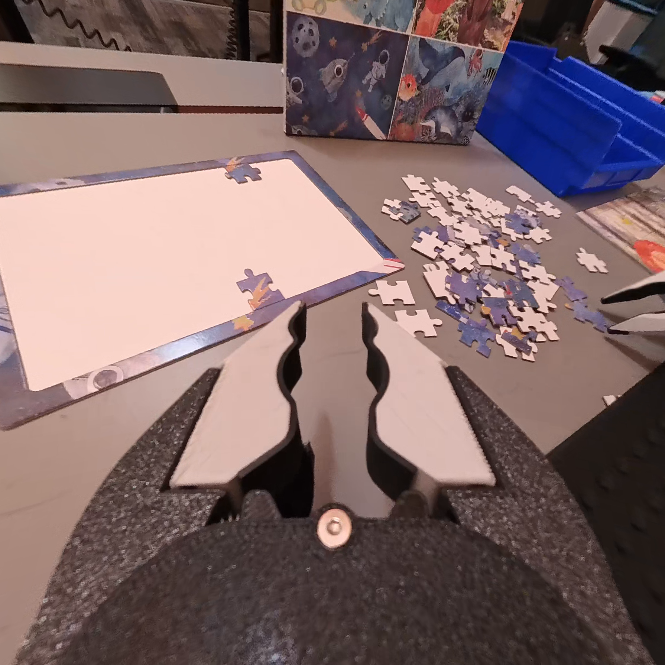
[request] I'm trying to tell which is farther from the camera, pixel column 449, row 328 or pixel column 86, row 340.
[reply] pixel column 449, row 328
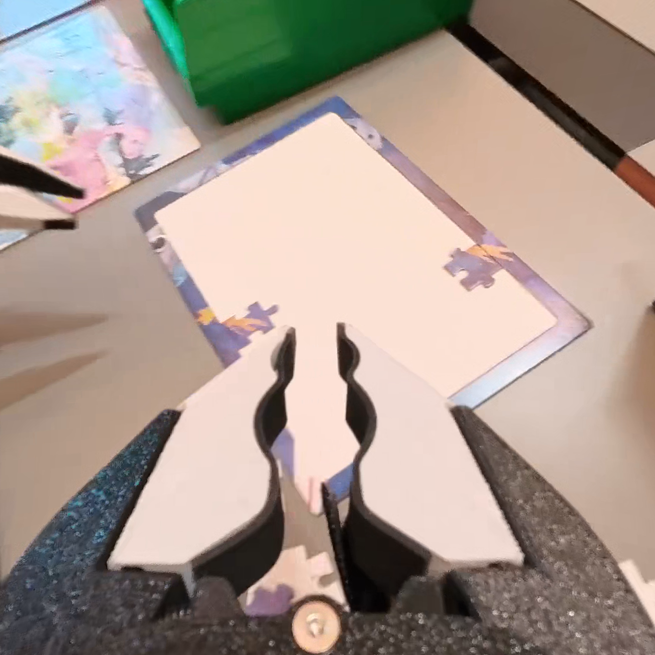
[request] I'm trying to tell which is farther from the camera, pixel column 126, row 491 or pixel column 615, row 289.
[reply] pixel column 615, row 289
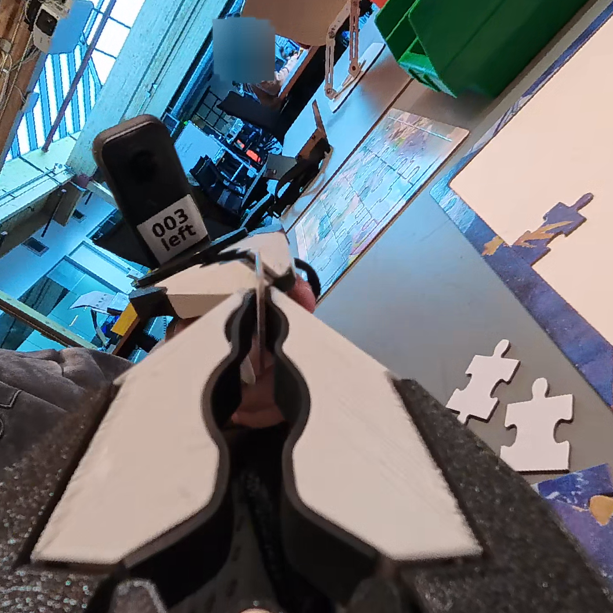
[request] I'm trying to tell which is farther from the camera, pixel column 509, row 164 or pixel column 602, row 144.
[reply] pixel column 509, row 164
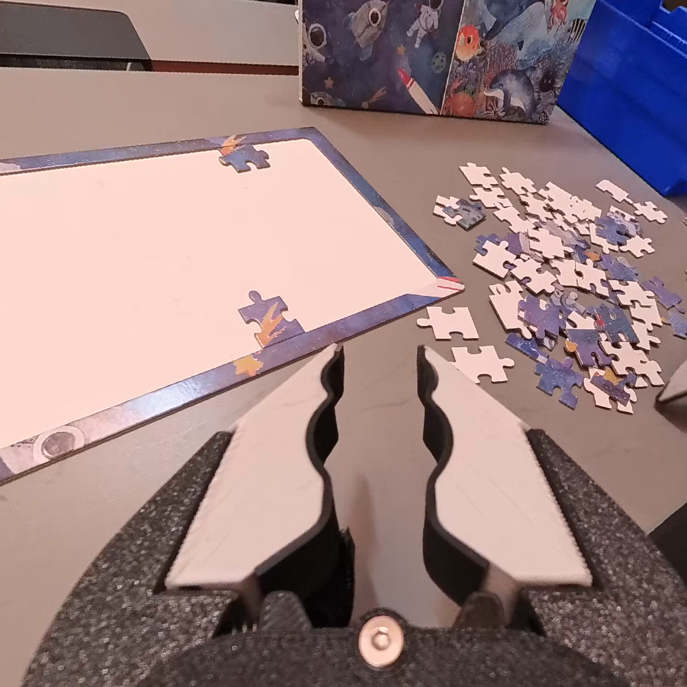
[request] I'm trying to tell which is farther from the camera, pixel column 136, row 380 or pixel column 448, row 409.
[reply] pixel column 136, row 380
